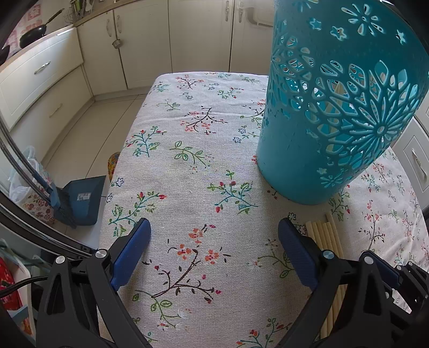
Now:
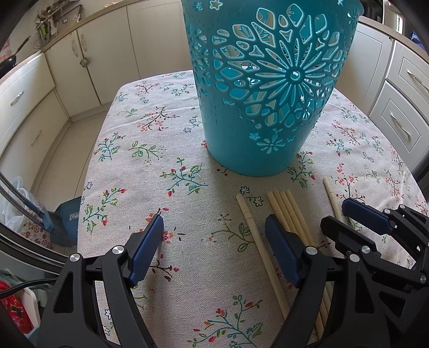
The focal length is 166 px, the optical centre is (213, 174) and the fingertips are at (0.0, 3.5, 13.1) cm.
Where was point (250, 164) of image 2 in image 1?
[303, 192]
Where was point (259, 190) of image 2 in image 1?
[304, 218]
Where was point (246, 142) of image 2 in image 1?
[311, 174]
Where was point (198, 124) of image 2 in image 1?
[248, 135]
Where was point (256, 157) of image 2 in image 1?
[312, 188]
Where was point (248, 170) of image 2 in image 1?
[299, 197]
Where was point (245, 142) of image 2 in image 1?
[310, 173]
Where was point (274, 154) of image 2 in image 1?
[329, 188]
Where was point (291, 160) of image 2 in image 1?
[334, 192]
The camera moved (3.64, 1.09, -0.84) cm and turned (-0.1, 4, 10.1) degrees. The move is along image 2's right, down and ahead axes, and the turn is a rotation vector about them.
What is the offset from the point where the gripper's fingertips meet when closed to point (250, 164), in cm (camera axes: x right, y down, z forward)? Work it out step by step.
Same point in image 1: (303, 192)
Lens distortion: too large to triangulate
Estimated depth ≈ 13.2 cm
Right of the camera = (x − centre x) × depth ÷ focal length = (250 − 213) × 13.2 ÷ 166 = 2.9 cm
Down from the camera = (y − centre y) × depth ÷ focal length = (164 − 174) × 13.2 ÷ 166 = -0.8 cm
Offset = (right, down, depth) − fingertips = (2.9, -0.8, 13.2) − (0.0, 3.5, 13.1) = (2.9, -4.3, 0.1) cm
Between the fingers? no
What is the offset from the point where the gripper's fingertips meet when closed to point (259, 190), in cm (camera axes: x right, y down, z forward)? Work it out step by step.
Same point in image 1: (304, 218)
Lens distortion: too large to triangulate
Estimated depth ≈ 13.9 cm
Right of the camera ≈ 4.0 cm
Down from the camera ≈ 1.4 cm
Offset = (right, down, depth) − fingertips = (4.0, 1.4, 13.9) − (0.0, 3.5, 13.1) = (4.0, -2.1, 0.8) cm
Between the fingers? maybe
